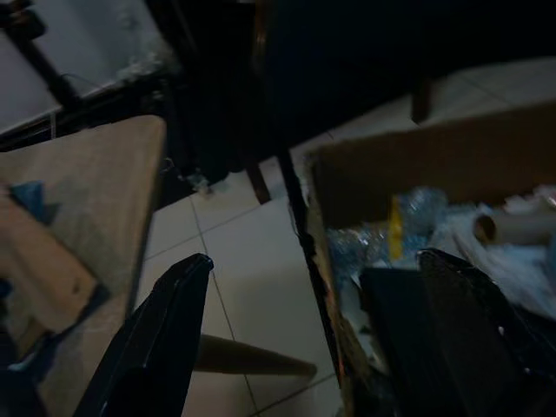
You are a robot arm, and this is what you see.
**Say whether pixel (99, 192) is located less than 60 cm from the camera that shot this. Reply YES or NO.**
YES

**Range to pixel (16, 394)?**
16 cm

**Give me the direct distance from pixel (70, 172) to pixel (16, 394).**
18 cm

